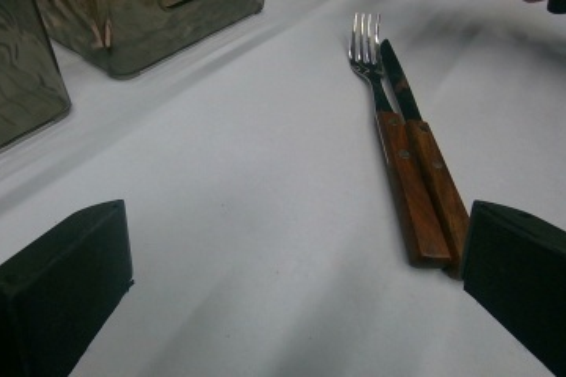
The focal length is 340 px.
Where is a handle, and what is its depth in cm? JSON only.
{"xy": [420, 225], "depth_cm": 15.0}
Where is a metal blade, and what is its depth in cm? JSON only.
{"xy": [396, 77], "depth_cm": 23.7}
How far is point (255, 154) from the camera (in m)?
0.179
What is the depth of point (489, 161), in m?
0.204
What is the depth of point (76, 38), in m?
0.198
